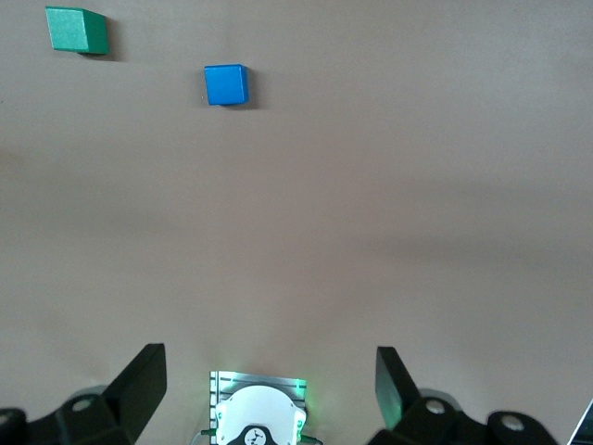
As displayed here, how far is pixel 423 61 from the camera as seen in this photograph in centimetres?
50.7

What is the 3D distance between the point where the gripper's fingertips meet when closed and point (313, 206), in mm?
438

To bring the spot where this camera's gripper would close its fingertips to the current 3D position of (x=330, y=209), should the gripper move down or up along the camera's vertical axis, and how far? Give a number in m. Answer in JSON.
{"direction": "up", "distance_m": 0.084}

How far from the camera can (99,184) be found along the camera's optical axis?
0.585m

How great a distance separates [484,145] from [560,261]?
0.261 meters

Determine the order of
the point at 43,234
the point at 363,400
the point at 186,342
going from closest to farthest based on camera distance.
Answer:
the point at 43,234
the point at 186,342
the point at 363,400

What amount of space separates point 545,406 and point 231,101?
0.851 m

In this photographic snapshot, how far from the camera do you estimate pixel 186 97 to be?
20.96 inches

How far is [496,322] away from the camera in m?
0.665

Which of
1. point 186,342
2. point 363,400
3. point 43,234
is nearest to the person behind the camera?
point 43,234

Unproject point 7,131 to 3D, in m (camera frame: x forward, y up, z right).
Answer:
(0.556, 0.145, -0.455)

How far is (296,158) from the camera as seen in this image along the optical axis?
1.844ft

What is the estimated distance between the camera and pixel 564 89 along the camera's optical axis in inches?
20.29

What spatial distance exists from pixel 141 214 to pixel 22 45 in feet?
0.945

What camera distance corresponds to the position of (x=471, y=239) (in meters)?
0.606

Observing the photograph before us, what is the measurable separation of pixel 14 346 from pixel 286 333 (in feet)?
1.809

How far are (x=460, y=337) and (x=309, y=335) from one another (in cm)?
29.0

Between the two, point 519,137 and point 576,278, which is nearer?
point 519,137

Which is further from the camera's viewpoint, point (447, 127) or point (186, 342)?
point (186, 342)

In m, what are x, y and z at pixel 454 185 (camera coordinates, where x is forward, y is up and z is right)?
(0.572, 0.061, 0.249)

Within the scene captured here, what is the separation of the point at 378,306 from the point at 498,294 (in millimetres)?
217

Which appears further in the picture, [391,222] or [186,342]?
[186,342]

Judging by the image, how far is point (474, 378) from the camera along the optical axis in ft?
2.351

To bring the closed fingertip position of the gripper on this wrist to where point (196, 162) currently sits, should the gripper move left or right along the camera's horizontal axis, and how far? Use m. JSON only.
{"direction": "left", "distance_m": 0.151}

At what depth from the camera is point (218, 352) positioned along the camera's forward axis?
27.92 inches

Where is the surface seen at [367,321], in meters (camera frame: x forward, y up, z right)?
(0.672, -0.182, 0.129)

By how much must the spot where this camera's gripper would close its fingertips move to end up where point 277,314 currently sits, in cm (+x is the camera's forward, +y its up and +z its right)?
(50.8, -11.0, -2.9)
